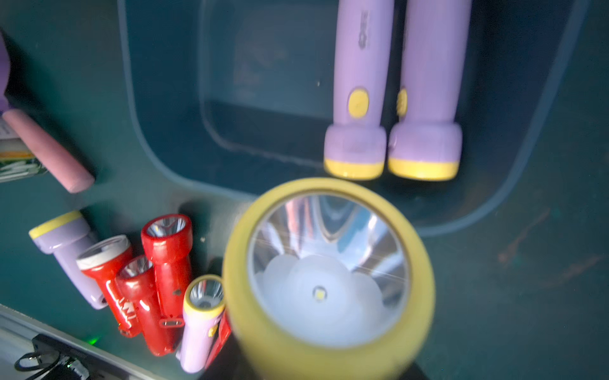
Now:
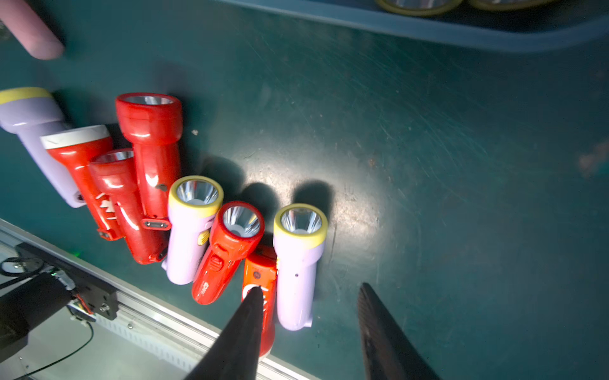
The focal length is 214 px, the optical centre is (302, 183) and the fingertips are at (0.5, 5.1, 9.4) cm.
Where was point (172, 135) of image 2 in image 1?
[184, 251]
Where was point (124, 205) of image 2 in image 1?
[144, 308]
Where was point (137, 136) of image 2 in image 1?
[158, 258]
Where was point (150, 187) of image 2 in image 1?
[167, 293]
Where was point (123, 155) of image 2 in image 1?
[143, 265]
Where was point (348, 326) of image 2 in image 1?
out of view
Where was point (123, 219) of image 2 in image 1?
[143, 319]
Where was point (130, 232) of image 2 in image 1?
[148, 330]
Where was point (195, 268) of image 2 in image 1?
[206, 356]
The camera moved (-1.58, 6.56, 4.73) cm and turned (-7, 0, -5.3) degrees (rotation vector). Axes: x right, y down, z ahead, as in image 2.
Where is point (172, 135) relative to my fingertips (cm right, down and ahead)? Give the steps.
In image 1: (184, 251)
Lens distortion: small, but non-square pixels can throw off triangulation
Depth ≈ 18.3 cm
Right of the camera ≈ -11.2 cm
Down from the camera ≈ -3.9 cm
From the fingertips = (right, down, depth) - fingertips = (-11.2, -3.9, 18.3) - (0.5, 5.1, 9.4) = (-11.7, -9.0, 8.9) cm
Between the fingers? no
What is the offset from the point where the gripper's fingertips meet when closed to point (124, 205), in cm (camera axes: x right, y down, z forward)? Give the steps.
In image 1: (144, 308)
Lens distortion: small, but non-square pixels can throw off triangulation
Depth ≈ 21.0 cm
Right of the camera ≈ -17.6 cm
Down from the camera ≈ 2.0 cm
From the fingertips = (right, down, depth) - fingertips = (-17.6, 2.0, 21.0) - (0.5, 5.1, 9.4) = (-18.1, -3.1, 11.6) cm
Between the fingers? no
